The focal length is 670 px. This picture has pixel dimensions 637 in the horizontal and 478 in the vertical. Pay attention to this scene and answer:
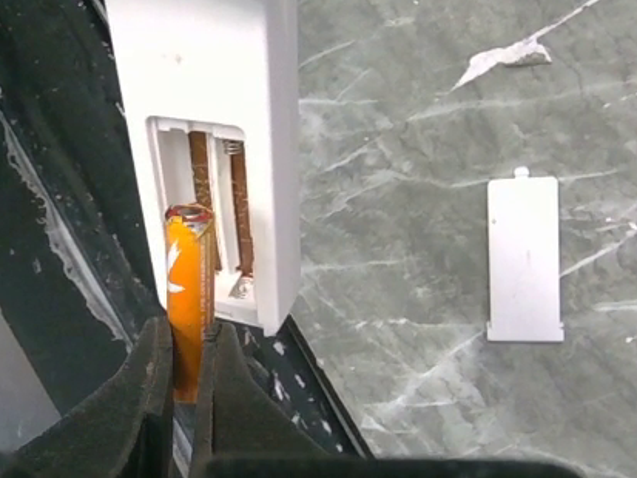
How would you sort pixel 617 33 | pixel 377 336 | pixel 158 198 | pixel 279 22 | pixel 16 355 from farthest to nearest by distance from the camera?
pixel 16 355
pixel 377 336
pixel 617 33
pixel 158 198
pixel 279 22

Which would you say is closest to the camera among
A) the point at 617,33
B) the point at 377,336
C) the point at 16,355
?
the point at 617,33

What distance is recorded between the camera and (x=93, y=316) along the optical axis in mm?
297

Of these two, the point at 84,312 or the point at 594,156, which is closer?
the point at 594,156

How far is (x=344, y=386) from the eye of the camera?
0.932 feet

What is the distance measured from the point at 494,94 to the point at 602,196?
53 millimetres

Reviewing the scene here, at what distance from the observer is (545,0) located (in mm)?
251

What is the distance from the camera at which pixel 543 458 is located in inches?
10.72

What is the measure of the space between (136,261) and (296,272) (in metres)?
0.143

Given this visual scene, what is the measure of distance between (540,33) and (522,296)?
96 millimetres

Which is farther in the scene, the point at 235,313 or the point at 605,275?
the point at 605,275

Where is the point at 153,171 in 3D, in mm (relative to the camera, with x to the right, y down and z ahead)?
(-38, -15, 151)

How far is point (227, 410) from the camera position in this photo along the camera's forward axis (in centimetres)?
8.9

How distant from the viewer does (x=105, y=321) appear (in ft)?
0.969

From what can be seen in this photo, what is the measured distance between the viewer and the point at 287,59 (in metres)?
0.136

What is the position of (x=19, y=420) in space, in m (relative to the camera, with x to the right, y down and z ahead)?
(-0.149, 0.091, 0.315)

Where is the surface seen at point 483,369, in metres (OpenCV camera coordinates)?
(0.063, 0.051, 0.272)

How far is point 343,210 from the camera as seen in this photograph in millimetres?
275

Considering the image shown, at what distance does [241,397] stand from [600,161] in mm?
201

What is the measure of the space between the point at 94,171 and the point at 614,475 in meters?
0.244

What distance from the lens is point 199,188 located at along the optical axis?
0.163 metres

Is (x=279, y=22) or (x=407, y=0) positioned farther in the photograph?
(x=407, y=0)
